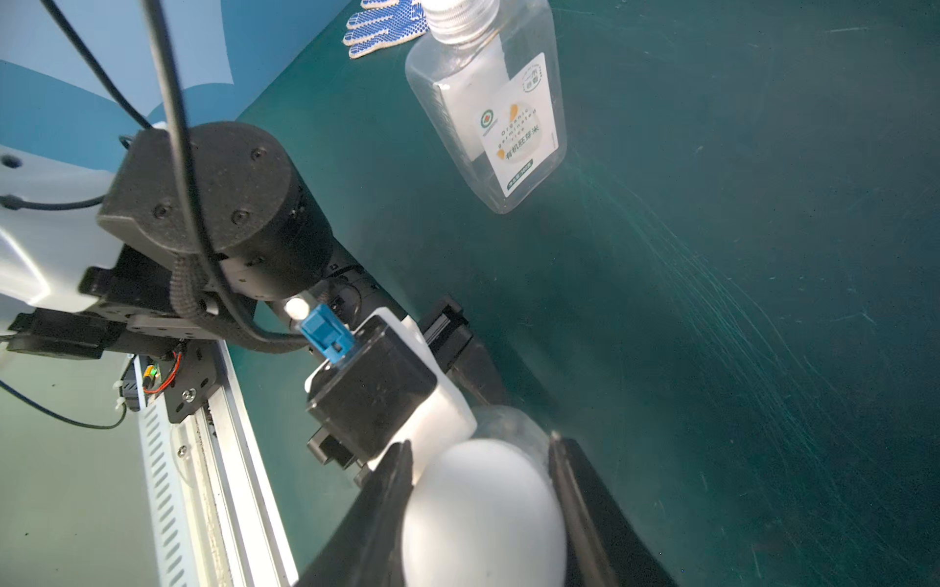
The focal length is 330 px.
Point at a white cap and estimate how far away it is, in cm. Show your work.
Pixel: (458, 19)
Opposite edges: (427, 22), (491, 22)
Size in the image = 491 - 427 = 64 px
Real size ≈ 3.6 cm
Depth = focal length × real size / size in the image = 330 × 3.6 / 64 = 18.6 cm
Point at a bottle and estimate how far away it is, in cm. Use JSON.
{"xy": [481, 70], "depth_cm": 19.0}
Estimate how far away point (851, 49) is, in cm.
25.3
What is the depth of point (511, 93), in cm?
21.4
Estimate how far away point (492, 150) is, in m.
0.239
